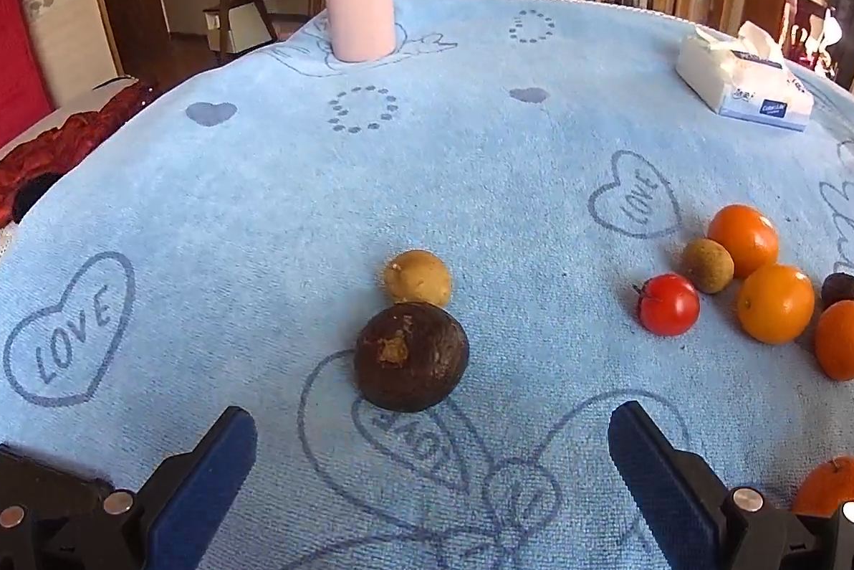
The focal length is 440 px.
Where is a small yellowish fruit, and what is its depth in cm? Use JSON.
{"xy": [417, 279], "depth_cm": 17.1}
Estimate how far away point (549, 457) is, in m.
0.14
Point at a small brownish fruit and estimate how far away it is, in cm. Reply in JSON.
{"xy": [709, 265], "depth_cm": 17.5}
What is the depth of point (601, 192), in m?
0.23
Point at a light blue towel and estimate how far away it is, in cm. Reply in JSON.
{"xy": [509, 154], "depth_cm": 25.7}
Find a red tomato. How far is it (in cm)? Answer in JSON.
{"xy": [668, 305], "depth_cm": 16.2}
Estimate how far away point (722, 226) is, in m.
0.18
